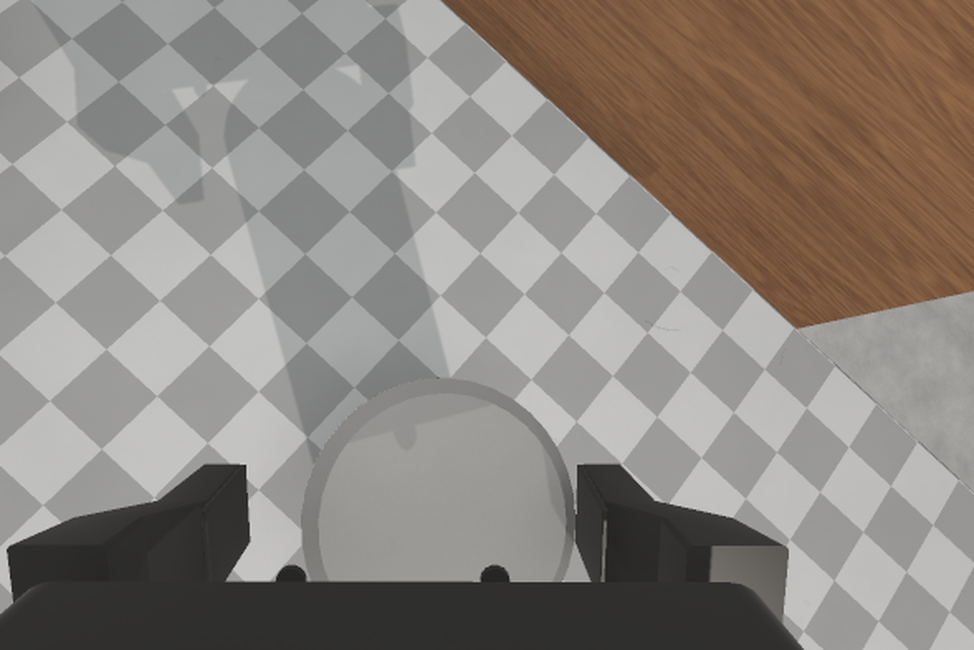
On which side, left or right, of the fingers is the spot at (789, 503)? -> right
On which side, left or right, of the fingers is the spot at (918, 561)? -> right
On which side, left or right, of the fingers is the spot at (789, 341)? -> right
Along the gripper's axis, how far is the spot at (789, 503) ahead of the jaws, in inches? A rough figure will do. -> 5 inches or so.
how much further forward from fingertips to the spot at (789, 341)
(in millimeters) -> 156 millimeters more.
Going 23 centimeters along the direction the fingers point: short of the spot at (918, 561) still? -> No
